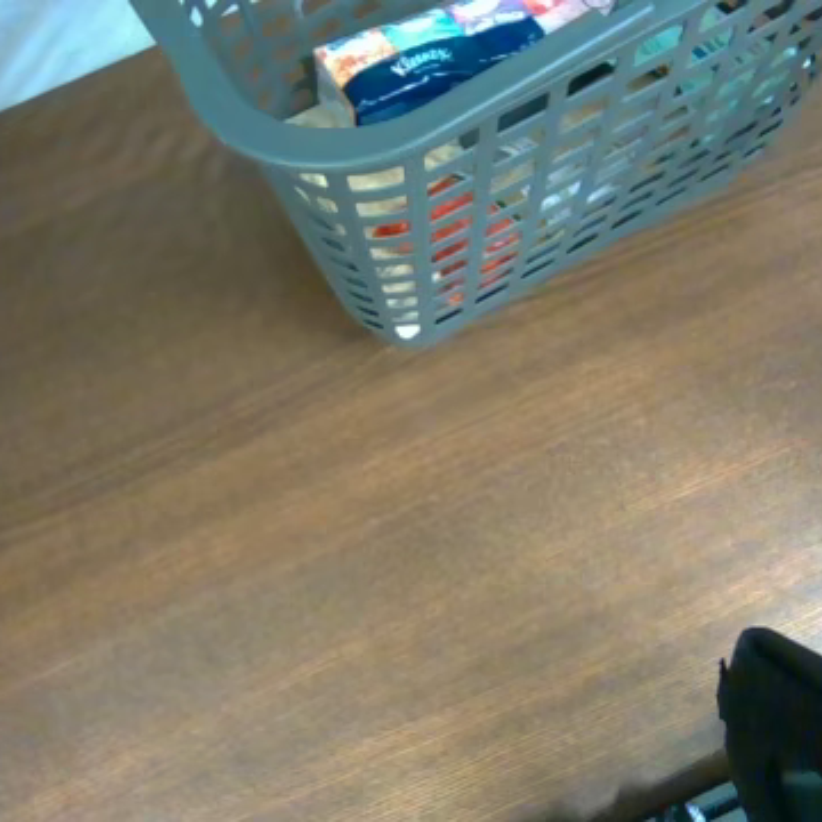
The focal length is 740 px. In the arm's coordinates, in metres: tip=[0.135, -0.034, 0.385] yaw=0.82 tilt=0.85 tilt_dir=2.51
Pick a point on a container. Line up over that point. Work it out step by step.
Container: at (549, 197)
Spot straight below the gripper: (446, 708)
Error right in the image ≈ 0.069 m
Error up in the image ≈ 0.267 m
Image right, in the arm's axes = (cos(yaw), sin(yaw)) = (cos(0.82), sin(0.82)) = (0.682, 0.731)
Image up, in the arm's axes = (-sin(yaw), cos(yaw)) = (-0.731, 0.682)
Move = error right × image right + error up × image up = 0.069 × (0.682, 0.731) + 0.267 × (-0.731, 0.682) = (-0.148, 0.233) m
New position = tip + move = (0.135, -0.034) + (-0.148, 0.233) = (-0.013, 0.199) m
Distance to move = √((-0.148)² + 0.233²) = 0.276 m
Lined up before moving (within 0.02 m)? 0.276 ≥ 0.02, so no
